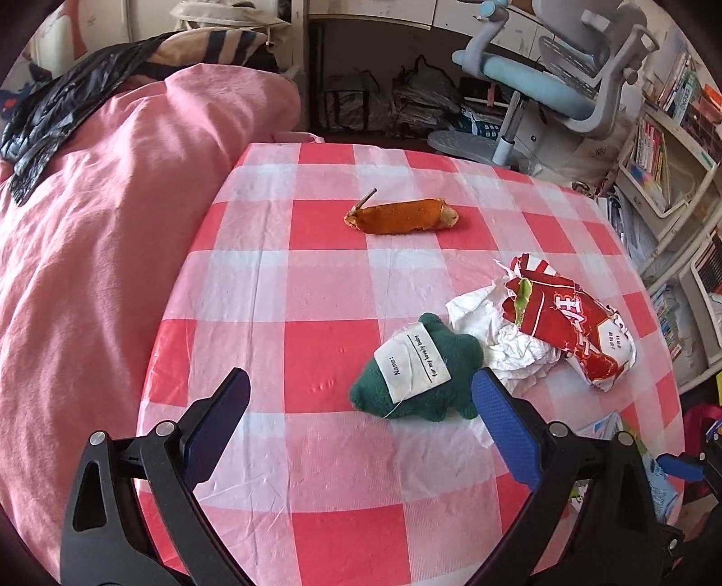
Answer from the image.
### Ignoring the half of the frame that the red-and-white wrapper is in, which half remains to look at, right or left?
Left.

### If this picture were projected onto a screen, which side would the red-and-white wrapper be on for the audience in front: left or right?
Right.

